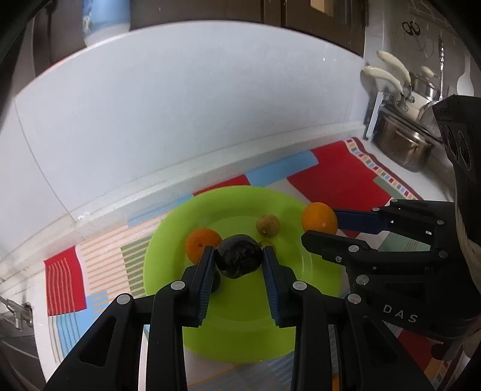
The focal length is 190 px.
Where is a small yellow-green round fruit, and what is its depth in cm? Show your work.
Position in the image: (268, 226)
Edges: (255, 225), (280, 225)
Apparent size = 280 - 255 = 25 px
True size ≈ 2.9 cm
Distance = focal length × true size / apparent size = 190 × 2.9 / 25 = 22.0 cm
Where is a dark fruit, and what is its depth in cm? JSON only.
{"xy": [239, 254], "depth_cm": 10.4}
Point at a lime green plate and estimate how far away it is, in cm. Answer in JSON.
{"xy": [237, 330], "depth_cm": 14.4}
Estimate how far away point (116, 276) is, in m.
0.184
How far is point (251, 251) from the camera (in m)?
0.107
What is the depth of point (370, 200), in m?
0.271
